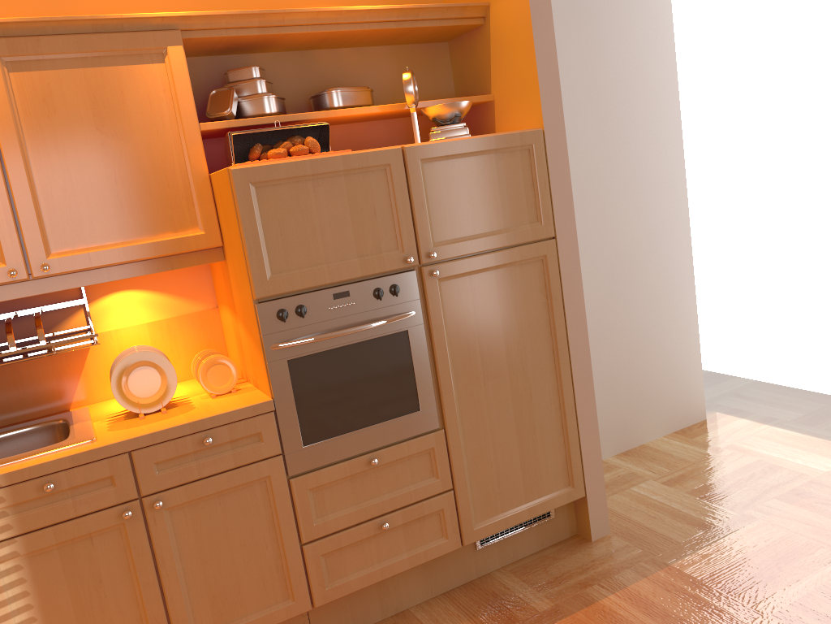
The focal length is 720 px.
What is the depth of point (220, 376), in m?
2.454
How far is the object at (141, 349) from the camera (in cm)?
239.1
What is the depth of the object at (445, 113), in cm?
268.5
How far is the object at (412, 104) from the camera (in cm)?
269.4
